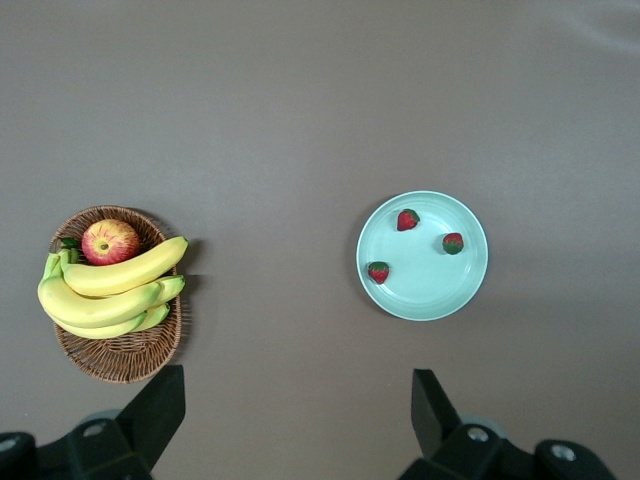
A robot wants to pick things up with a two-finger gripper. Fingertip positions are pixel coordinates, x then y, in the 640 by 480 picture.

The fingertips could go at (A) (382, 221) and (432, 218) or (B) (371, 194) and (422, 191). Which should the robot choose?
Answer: A

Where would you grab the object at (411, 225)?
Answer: [[406, 238], [409, 203]]

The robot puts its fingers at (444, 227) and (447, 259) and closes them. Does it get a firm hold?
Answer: Yes

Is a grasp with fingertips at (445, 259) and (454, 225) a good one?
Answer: Yes

